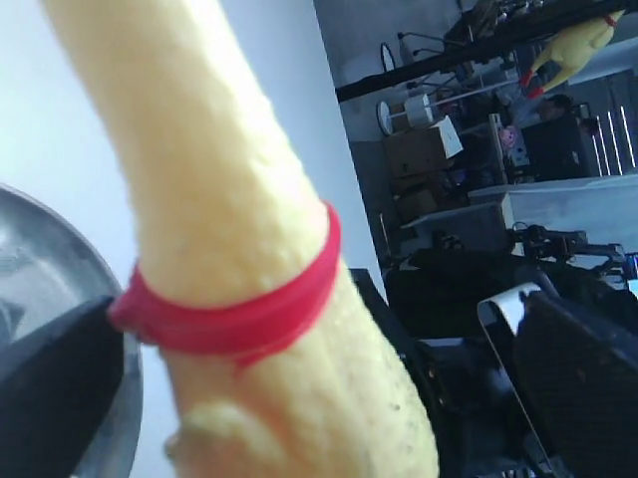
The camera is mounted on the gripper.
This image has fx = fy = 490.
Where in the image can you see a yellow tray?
No yellow tray in view.
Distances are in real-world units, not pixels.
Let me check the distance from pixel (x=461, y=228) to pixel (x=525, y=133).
1.03 metres.
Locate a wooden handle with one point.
No wooden handle in view.
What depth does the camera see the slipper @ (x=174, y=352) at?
Not in frame.
